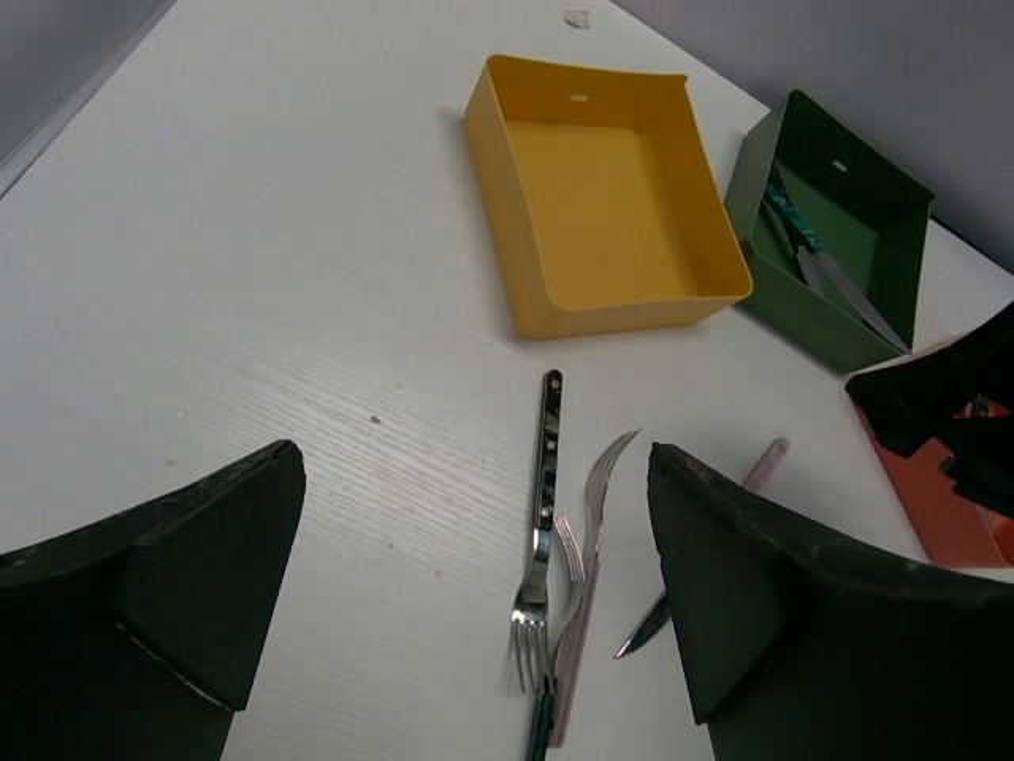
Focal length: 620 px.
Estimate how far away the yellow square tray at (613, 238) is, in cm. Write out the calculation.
True size ≈ 20.7 cm
Edges: (572, 67), (639, 328)
Size in pixels = √((639 − 572)² + (328 − 67)²) = 269 px
Depth = focal length × true size / size in pixels = 620 × 20.7 / 269 = 47.7 cm
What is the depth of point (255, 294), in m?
0.397
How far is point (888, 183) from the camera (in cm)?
60.5
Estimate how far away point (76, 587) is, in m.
0.071
